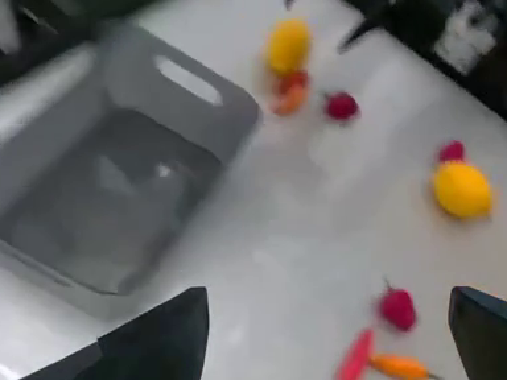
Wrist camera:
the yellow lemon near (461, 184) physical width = 6 cm.
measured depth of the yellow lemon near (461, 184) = 45 cm.
